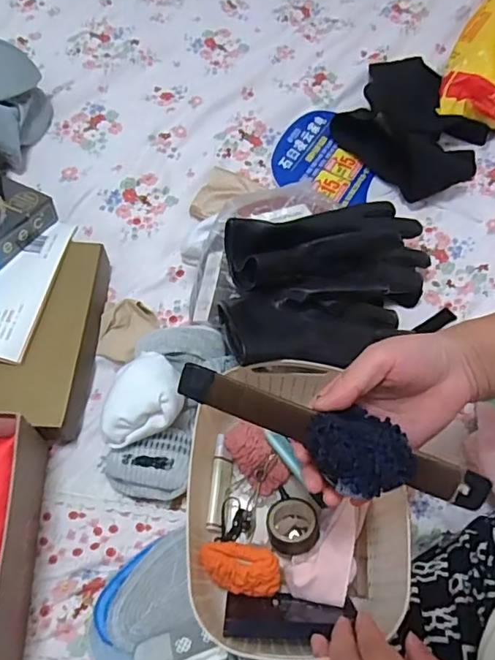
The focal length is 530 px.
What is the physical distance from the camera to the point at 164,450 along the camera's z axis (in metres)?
0.48

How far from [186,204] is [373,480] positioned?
16.51 inches

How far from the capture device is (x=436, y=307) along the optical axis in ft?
1.95

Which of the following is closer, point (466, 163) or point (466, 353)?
point (466, 353)

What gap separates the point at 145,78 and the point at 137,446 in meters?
0.51

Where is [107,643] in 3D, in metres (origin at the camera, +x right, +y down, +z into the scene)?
(-0.112, 0.251, 0.427)

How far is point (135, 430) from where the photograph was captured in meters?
0.46

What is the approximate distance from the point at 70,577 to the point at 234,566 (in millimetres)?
150

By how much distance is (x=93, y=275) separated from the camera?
0.56m

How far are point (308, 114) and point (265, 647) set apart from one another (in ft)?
2.04

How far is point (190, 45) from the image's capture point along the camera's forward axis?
760mm

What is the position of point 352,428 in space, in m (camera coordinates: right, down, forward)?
(0.065, 0.061, 0.325)

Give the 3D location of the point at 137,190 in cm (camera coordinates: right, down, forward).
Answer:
(-13.2, -16.9, 63.0)

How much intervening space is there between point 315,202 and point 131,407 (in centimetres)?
29.1

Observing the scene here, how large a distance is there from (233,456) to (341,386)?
17.6 cm

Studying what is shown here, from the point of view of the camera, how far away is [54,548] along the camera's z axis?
466 mm

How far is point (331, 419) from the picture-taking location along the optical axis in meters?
0.33

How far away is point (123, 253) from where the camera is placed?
603 millimetres

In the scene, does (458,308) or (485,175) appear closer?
(458,308)

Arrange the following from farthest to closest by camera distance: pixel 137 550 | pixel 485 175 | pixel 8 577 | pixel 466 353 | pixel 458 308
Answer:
pixel 485 175 > pixel 458 308 > pixel 137 550 > pixel 8 577 > pixel 466 353

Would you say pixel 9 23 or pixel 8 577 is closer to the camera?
pixel 8 577

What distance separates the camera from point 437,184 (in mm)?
655

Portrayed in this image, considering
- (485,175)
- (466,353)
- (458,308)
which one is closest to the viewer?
(466,353)
